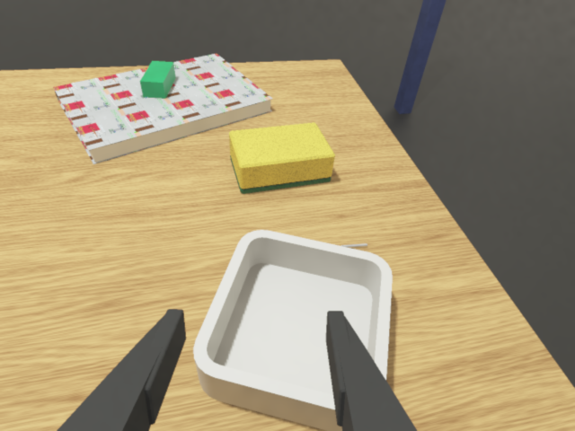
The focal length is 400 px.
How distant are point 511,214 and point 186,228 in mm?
1690

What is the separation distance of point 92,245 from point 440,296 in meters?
0.297

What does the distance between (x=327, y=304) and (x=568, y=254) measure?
64.02 inches

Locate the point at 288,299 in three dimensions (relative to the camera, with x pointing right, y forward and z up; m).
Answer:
(0.001, 0.314, -0.066)

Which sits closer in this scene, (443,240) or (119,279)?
(119,279)

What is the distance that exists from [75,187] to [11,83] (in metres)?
0.256

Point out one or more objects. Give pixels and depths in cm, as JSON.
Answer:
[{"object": "tray", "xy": [289, 324], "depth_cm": 29.8}, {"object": "block", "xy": [158, 80], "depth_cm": 47.9}, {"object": "sponge", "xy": [280, 157], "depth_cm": 39.0}, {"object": "book", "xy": [156, 120], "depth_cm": 45.4}]

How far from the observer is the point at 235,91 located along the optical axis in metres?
0.515

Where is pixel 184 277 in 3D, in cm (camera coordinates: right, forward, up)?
(-8.4, 32.6, -5.1)

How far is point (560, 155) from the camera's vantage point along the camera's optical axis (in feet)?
6.680

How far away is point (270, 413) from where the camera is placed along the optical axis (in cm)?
25.2

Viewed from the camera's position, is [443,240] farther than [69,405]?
Yes

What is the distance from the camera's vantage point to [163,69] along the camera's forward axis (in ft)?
1.640

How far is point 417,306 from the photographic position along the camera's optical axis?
32.0cm

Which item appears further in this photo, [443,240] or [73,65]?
[73,65]

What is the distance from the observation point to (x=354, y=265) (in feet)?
1.027

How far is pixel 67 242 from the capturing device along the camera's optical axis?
1.129ft

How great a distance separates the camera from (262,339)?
0.944ft
